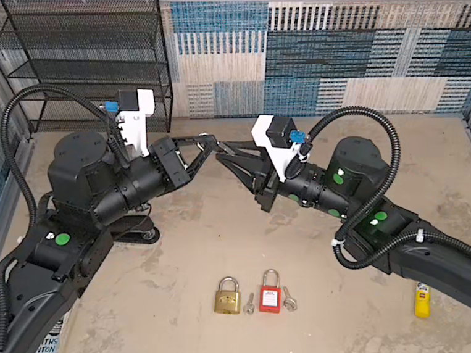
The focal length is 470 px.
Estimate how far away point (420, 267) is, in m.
0.554
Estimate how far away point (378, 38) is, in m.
1.113
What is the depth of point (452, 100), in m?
1.253
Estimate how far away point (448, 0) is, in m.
1.039
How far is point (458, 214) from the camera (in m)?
1.054
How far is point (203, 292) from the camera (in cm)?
92.5
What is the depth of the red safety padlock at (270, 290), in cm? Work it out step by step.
Actual span ≈ 9.3 cm
Endpoints: (270, 267), (270, 313)
Span in the image = 313 - 267 = 46 px
Distance from the camera = focal length × actual span / span in the image = 470 × 9.3 / 46 = 95.0 cm
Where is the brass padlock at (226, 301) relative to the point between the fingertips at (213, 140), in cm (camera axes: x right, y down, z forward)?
1.6, 29.7, 24.2
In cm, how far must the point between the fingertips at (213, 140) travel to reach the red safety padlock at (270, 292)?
38.8
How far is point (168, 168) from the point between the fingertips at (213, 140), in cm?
10.6
